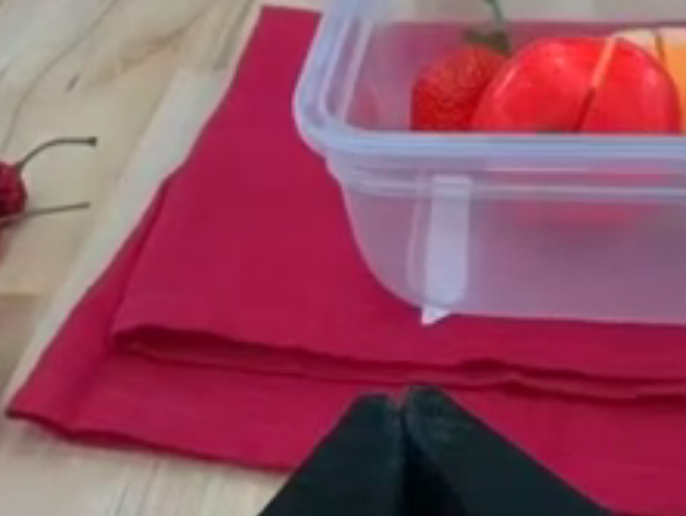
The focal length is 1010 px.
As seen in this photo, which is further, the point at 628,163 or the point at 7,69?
the point at 7,69

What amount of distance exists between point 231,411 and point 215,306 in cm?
3.8

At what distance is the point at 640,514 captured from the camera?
24.0cm

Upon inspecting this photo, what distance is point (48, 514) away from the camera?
0.252 meters

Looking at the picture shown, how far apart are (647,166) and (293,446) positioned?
4.42 inches

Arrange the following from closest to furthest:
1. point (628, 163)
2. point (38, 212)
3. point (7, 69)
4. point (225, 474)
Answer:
point (628, 163)
point (225, 474)
point (38, 212)
point (7, 69)

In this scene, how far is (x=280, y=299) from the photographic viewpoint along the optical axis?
0.304 metres

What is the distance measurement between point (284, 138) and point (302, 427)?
0.142 m

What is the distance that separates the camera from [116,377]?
0.931 ft

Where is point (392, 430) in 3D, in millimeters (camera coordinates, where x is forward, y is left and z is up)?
(95, -5, -16)

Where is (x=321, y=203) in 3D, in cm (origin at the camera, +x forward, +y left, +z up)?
(34.4, 0.8, 1.9)

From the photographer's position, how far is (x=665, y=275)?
270 millimetres

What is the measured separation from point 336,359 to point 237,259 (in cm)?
5.6

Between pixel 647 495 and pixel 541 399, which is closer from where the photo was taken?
pixel 647 495

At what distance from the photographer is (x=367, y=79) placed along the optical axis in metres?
0.329

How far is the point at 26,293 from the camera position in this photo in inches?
12.78

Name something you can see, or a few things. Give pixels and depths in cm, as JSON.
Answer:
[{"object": "red strawberry", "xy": [454, 91], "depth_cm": 34.3}]

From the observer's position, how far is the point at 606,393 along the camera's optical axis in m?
0.267
